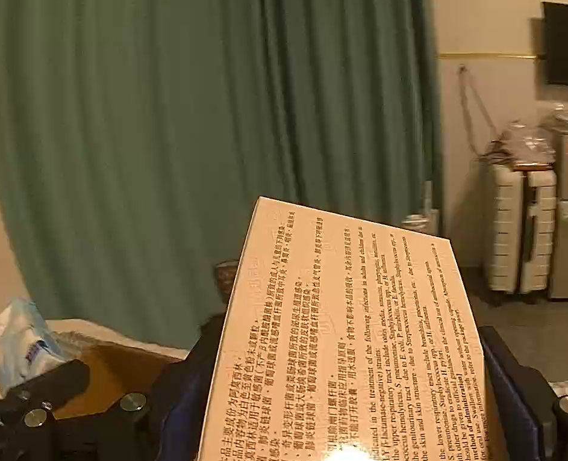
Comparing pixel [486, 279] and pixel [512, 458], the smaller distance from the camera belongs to pixel [512, 458].
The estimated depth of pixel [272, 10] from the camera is 184 centimeters.
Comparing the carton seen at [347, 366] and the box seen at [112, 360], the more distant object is the box.
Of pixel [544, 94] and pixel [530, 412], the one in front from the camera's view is pixel [530, 412].
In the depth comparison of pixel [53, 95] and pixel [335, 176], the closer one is pixel [53, 95].
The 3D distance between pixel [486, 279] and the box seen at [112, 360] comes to 178 centimeters.
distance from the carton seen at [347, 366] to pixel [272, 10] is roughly 217 centimeters
